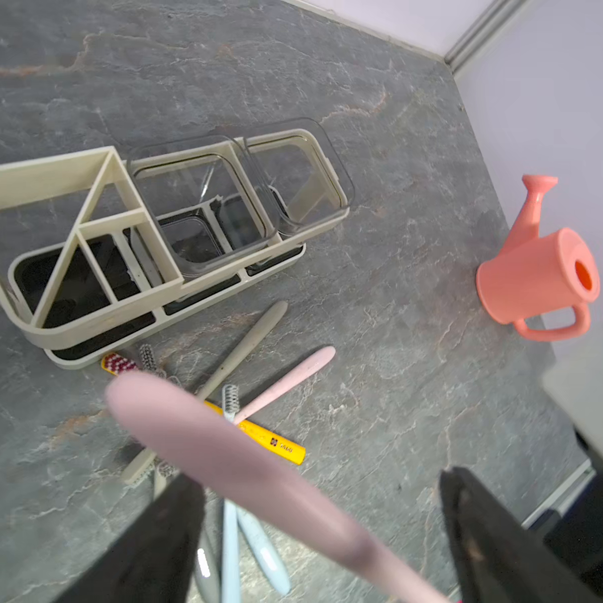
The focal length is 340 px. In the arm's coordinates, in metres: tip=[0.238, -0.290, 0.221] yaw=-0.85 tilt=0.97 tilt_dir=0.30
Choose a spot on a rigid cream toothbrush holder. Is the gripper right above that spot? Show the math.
Rigid cream toothbrush holder: pixel (1, 187)
Spot straight below the gripper: (316, 488)
Error right in the image ≈ -0.118 m
Error up in the image ≈ 0.120 m
Image right, in the arm's axes = (cos(yaw), sin(yaw)) = (cos(-0.85), sin(-0.85)) = (0.660, -0.751)
Image up, in the arm's axes = (-sin(yaw), cos(yaw)) = (0.751, 0.660)
Move = error right * image right + error up * image up = -0.118 * (0.660, -0.751) + 0.120 * (0.751, 0.660) = (0.012, 0.168) m
Goal = tip + move = (0.238, -0.290) + (0.012, 0.168) = (0.250, -0.122) m
Length of the move = sqrt(0.012^2 + 0.168^2) = 0.168 m
Lined up (within 0.02 m)? 0.168 >= 0.02, so no
